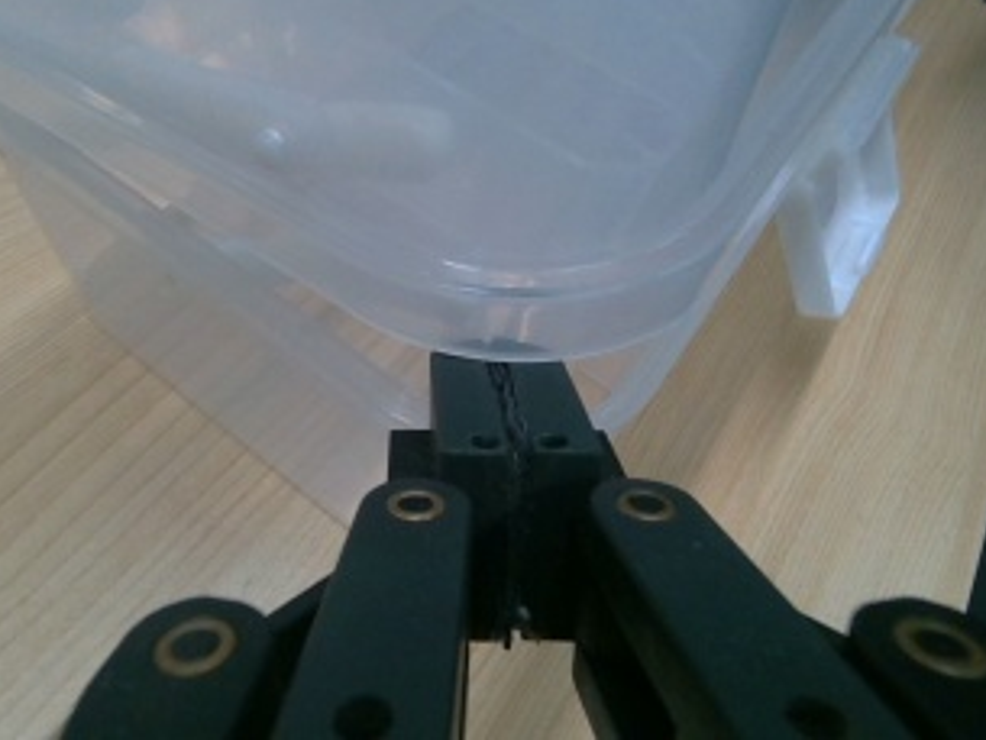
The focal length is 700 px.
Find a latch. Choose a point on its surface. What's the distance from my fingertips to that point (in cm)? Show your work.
Where the fingertips would meet: at (481, 392), depth ≈ 11.2 cm
Latch: at (845, 231), depth ≈ 20.5 cm
Ahead = object depth - fingertip depth = 20.5 - 11.2 = 9.3 cm
Right of the fingertips ≈ 11.6 cm
Down from the fingertips ≈ -4.2 cm
Straight-line distance = sqrt(ahead^2 + right^2 + down^2) = sqrt(9.3^2 + 11.6^2 + (-4.2)^2) = 15.4 cm
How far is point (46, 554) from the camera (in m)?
0.193
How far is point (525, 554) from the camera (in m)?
0.082
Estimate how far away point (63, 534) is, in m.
0.197
